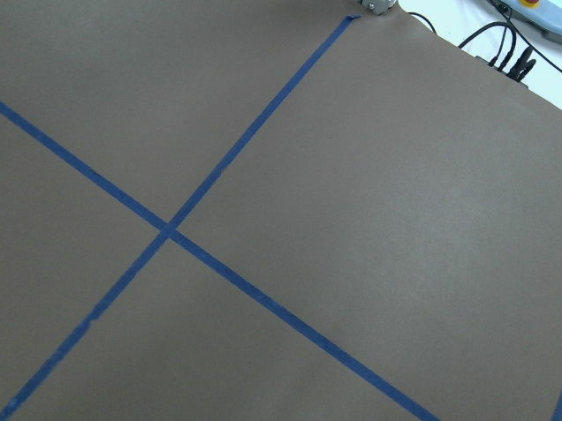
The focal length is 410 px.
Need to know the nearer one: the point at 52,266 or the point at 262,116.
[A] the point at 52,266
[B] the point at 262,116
[A] the point at 52,266
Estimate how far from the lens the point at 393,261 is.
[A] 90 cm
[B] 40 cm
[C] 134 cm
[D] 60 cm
[B] 40 cm
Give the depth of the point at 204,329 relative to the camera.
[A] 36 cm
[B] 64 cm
[A] 36 cm
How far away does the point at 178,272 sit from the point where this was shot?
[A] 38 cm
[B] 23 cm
[A] 38 cm
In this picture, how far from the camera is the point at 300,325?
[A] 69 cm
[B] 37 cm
[B] 37 cm
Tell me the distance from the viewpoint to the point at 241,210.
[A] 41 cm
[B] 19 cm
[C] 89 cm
[A] 41 cm
